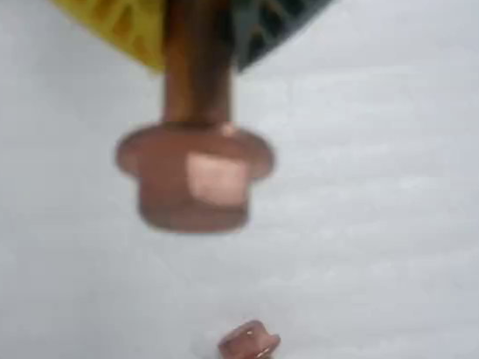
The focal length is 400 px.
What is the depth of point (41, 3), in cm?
27.1
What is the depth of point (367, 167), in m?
0.265
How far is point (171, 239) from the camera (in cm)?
28.2
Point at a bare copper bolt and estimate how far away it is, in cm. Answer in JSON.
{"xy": [250, 341], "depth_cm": 27.5}
